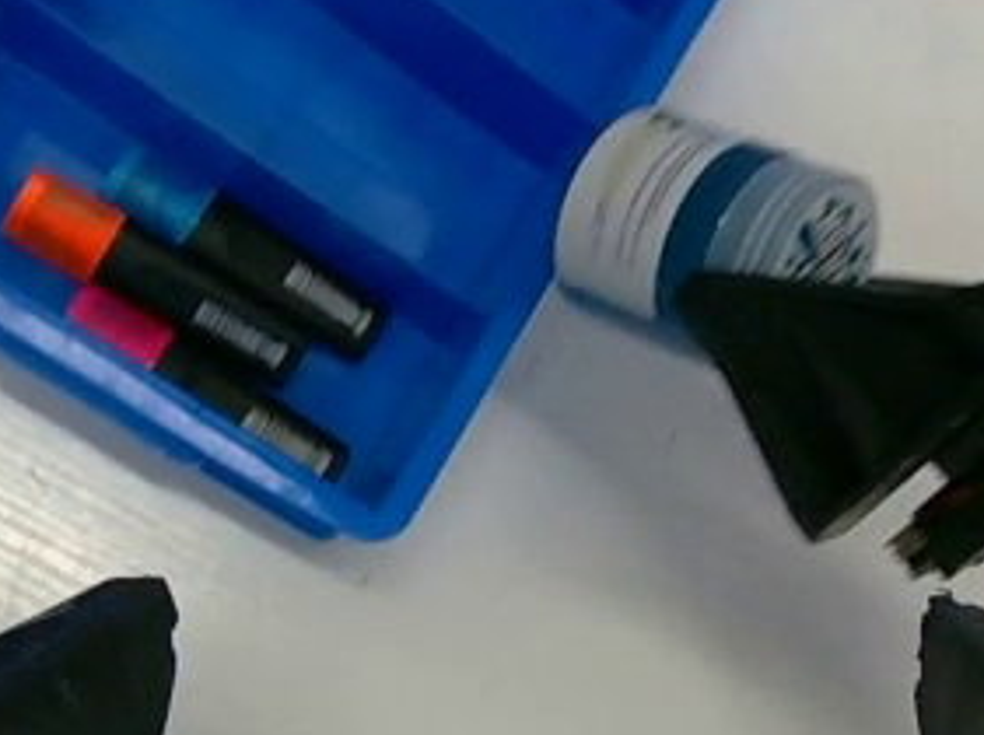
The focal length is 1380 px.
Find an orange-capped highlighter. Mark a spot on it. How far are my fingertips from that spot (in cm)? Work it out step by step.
Where the fingertips would meet: at (535, 621), depth ≈ 14.9 cm
Orange-capped highlighter: at (75, 229), depth ≈ 44.9 cm
Ahead = object depth − fingertip depth = 44.9 − 14.9 = 30.0 cm
Right of the fingertips ≈ -16.3 cm
Down from the fingertips ≈ -9.5 cm
Distance = √(ahead² + right² + down²) = √(30.0² + (-16.3)² + (-9.5)²) = 35.4 cm
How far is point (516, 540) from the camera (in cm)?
52.3
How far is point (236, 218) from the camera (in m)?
0.473
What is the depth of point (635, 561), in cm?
54.0
